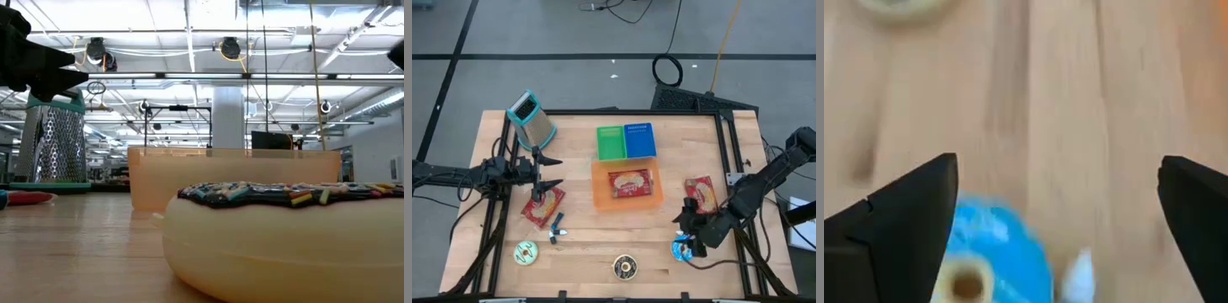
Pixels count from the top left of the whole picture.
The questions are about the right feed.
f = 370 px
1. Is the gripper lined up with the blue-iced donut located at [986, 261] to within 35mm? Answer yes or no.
no
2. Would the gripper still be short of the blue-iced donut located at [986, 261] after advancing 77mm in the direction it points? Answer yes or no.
no
